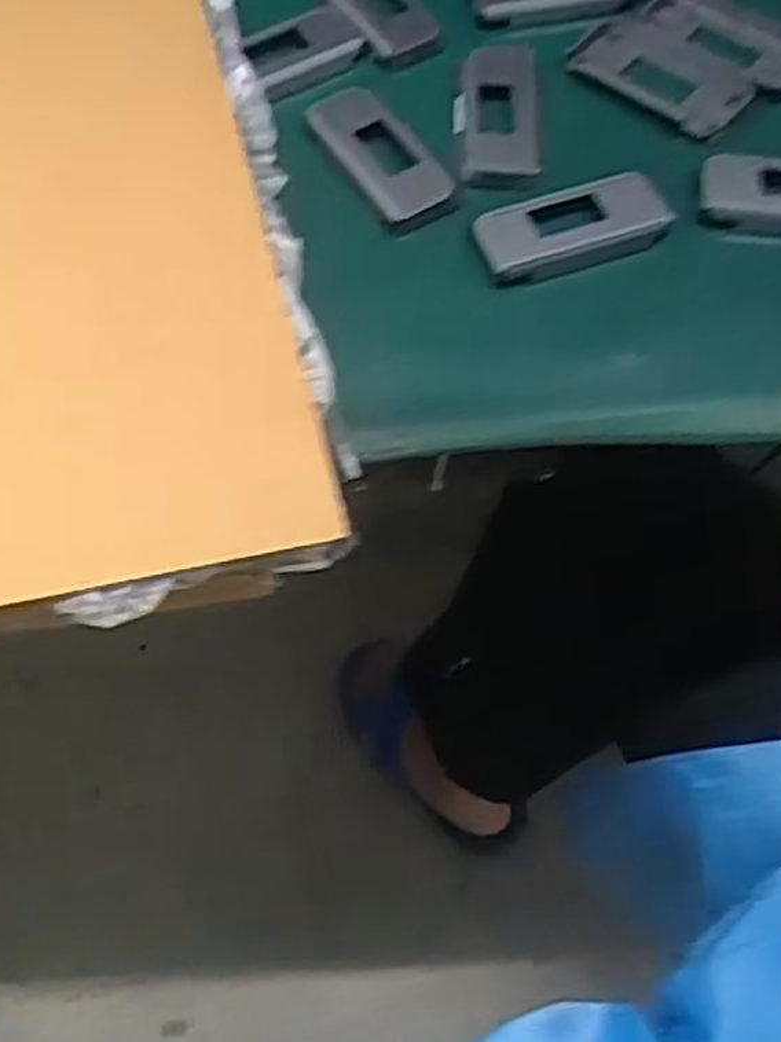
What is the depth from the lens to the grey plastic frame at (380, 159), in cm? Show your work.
Edge pixels: (333, 94), (428, 215)
Physical span parallel to the image plane ≈ 6.5 cm
Span in pixels = √((428 - 333)² + (215 - 94)²) = 154 px
Focal length ≈ 1000 px
Depth = focal length × physical span / span in pixels = 1000 × 6.5 / 154 = 42.2 cm
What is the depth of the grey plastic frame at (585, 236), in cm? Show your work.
Edge pixels: (481, 255), (666, 201)
Physical span parallel to the image plane ≈ 7.7 cm
Span in pixels = √((666 - 481)² + (255 - 201)²) = 193 px
Depth = focal length × physical span / span in pixels = 1000 × 7.7 / 193 = 39.9 cm
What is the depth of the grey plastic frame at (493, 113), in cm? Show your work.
Edge pixels: (494, 45), (500, 181)
Physical span parallel to the image plane ≈ 5.9 cm
Span in pixels = √((500 - 494)² + (181 - 45)²) = 136 px
Depth = focal length × physical span / span in pixels = 1000 × 5.9 / 136 = 43.4 cm
